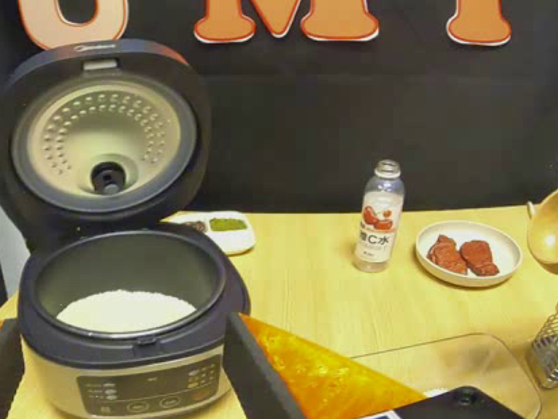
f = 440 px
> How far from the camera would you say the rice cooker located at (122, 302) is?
51.4 centimetres
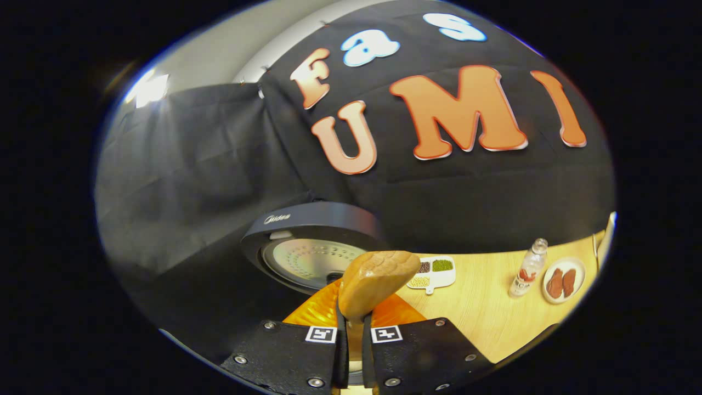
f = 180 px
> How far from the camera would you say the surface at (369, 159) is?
63.1 centimetres
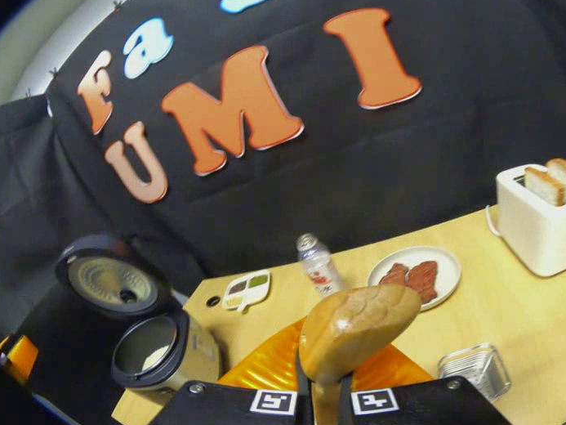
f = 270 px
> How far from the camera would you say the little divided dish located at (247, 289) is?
74.5 centimetres
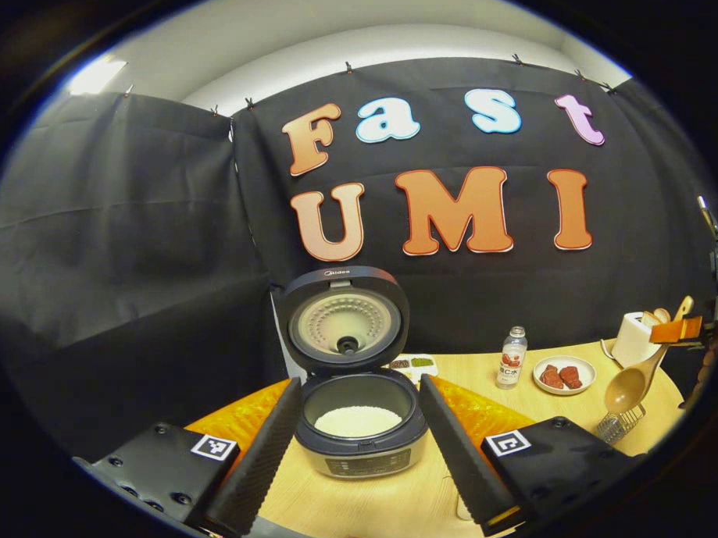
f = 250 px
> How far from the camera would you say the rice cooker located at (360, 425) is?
40.5 centimetres
